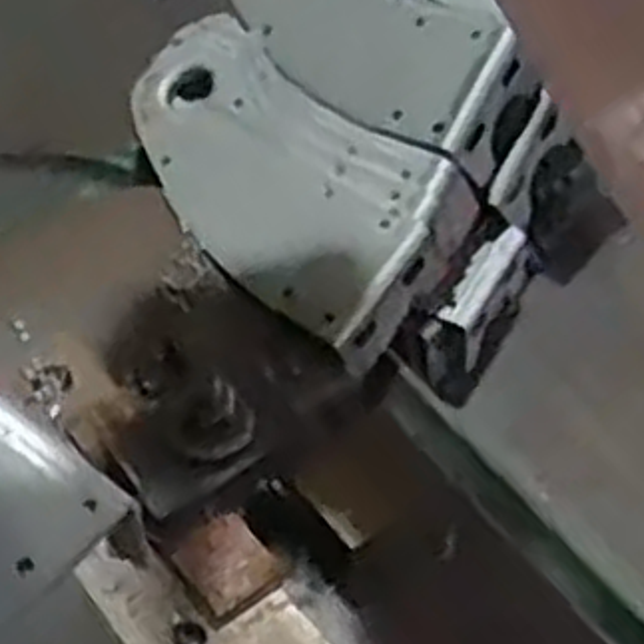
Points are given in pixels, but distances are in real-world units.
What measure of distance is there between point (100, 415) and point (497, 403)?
0.201 metres

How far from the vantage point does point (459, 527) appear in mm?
472

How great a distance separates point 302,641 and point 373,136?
0.735ft

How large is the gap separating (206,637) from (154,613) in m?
0.019

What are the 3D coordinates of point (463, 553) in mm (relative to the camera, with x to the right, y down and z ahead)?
(49, 80, 467)

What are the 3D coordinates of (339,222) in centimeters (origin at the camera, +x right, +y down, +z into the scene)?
(0.7, -4.1, 53.2)

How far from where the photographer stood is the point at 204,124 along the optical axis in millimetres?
573

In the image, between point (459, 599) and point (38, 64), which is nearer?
point (459, 599)

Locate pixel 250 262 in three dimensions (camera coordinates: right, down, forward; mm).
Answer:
(-30, -25, 538)

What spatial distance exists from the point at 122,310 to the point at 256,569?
143mm

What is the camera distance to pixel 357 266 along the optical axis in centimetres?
51.9

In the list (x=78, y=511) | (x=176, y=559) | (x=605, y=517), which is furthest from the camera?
(x=605, y=517)

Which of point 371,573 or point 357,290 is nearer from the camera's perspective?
point 371,573

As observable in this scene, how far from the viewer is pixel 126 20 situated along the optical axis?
75.2cm

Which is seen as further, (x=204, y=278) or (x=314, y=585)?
(x=204, y=278)

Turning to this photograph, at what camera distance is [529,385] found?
59.1cm

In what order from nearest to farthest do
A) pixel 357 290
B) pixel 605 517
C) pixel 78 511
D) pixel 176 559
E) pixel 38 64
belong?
pixel 78 511 < pixel 176 559 < pixel 357 290 < pixel 605 517 < pixel 38 64

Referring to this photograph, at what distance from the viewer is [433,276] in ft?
1.768

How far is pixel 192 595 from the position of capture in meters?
0.429

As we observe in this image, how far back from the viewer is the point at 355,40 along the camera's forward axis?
591 millimetres

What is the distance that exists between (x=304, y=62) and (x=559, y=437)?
0.667ft

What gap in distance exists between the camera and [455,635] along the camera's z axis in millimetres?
464

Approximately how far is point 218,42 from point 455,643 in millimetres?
288
